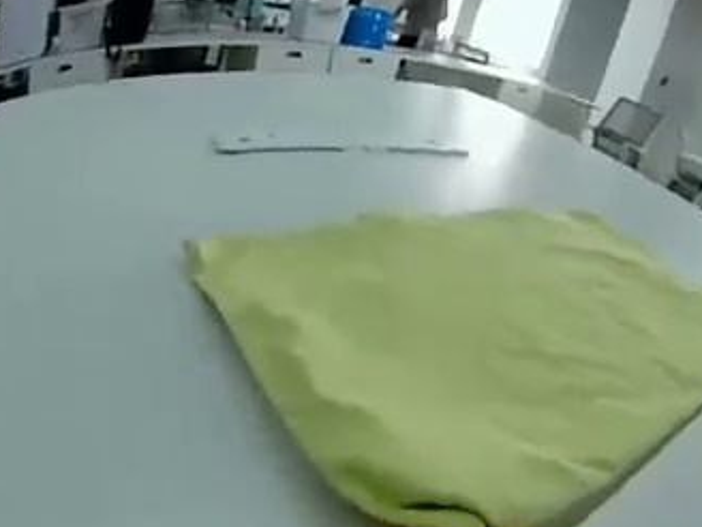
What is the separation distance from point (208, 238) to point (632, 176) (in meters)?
0.72

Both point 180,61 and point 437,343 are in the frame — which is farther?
point 180,61

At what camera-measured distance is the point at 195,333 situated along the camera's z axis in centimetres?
19.6

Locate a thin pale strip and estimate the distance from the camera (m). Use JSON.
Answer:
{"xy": [337, 146], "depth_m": 0.467}

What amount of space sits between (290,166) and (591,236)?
272 millimetres

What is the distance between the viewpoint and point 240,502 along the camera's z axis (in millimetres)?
128

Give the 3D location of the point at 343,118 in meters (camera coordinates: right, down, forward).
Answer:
(-0.017, -0.192, 0.589)

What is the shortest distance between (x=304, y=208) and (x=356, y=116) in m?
0.34

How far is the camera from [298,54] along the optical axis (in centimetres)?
221.4

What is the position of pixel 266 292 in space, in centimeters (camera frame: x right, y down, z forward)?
(-4.1, 1.3, 21.8)

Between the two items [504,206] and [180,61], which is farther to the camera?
[180,61]

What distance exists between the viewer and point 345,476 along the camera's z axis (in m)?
0.13

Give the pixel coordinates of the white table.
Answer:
(3, 386)

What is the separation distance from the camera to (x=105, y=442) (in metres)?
0.14

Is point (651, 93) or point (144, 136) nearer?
point (144, 136)

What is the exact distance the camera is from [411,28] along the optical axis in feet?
14.36

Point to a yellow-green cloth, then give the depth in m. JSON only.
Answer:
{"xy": [474, 343], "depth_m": 0.205}

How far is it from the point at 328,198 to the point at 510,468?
0.25 metres

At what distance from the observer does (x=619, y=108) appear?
301.3 cm

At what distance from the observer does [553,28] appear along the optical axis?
4.84 metres
